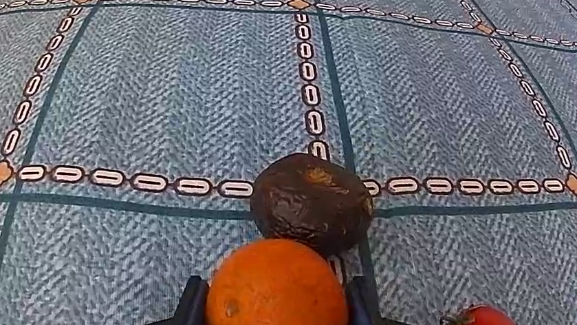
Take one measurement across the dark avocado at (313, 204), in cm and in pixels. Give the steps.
Actual size ~ 3.7 cm
Edge pixels: (253, 184), (370, 223)
Size in pixels = sqrt((370 - 253)**2 + (223 - 184)**2) = 123 px
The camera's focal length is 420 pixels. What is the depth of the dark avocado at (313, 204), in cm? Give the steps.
Distance from the camera = focal length * actual size / size in pixels = 420 * 3.7 / 123 = 12.6 cm
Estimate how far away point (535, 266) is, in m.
0.139
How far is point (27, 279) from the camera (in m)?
0.118
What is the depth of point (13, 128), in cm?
15.3
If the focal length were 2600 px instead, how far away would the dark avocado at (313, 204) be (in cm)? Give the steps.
Distance from the camera = focal length * actual size / size in pixels = 2600 * 3.7 / 123 = 78.2 cm
